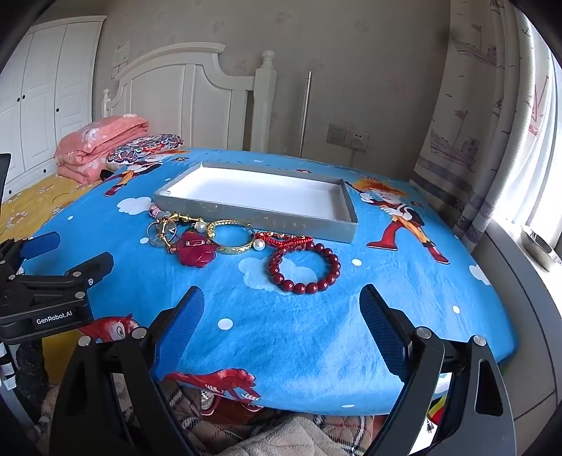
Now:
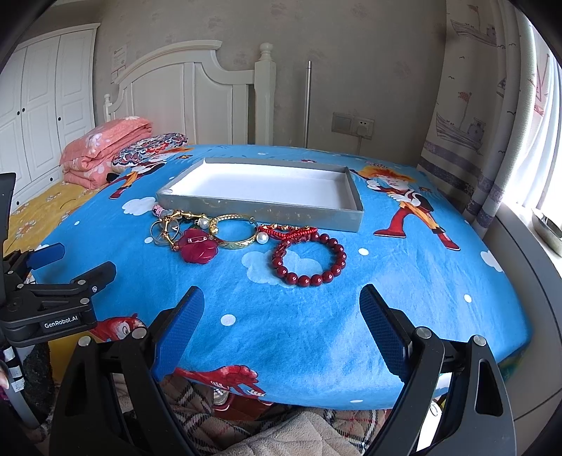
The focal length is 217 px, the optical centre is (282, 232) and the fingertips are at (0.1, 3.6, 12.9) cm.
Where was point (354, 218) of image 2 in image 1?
[348, 229]
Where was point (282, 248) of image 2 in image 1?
[279, 256]
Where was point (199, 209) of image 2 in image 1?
[196, 213]
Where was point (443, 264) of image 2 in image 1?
[433, 276]
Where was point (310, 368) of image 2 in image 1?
[306, 373]
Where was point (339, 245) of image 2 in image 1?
[334, 254]
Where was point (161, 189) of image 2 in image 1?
[159, 190]
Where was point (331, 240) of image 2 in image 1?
[325, 250]
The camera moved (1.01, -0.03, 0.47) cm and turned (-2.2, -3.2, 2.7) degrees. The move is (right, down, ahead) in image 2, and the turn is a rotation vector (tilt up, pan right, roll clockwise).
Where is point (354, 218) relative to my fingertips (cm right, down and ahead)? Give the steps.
Match in image 1: (348, 229)
Lens distortion: small
With the camera's turn undone = (348, 229) rotated by (2.2, 3.2, -2.7) degrees = (361, 217)
Disparity in x = 361 - 354 = 7 px, too small to triangulate
Estimated depth: about 25.5 cm
Right of the camera: about 8.8 cm
Down from the camera: about -1.7 cm
From the fingertips = (right, down, depth) - fingertips = (8.8, -1.7, 25.5) - (0.1, 3.6, 12.9) = (8.7, -5.3, 12.6) cm
If I closed now, would that point be between the fingertips? no
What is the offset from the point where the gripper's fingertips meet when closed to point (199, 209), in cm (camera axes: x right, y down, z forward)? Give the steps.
Match in image 1: (196, 213)
Lens distortion: small
With the camera's turn undone = (196, 213) rotated by (2.2, 3.2, -2.7) degrees = (208, 209)
Disparity in x = 208 - 199 = 9 px, too small to triangulate
Estimated depth: about 27.8 cm
Right of the camera: about -11.3 cm
Down from the camera: about -3.0 cm
From the fingertips = (right, down, depth) - fingertips = (-11.3, -3.0, 27.8) - (0.1, 3.6, 12.9) = (-11.4, -6.6, 14.9) cm
If I closed now, would that point be between the fingertips? no
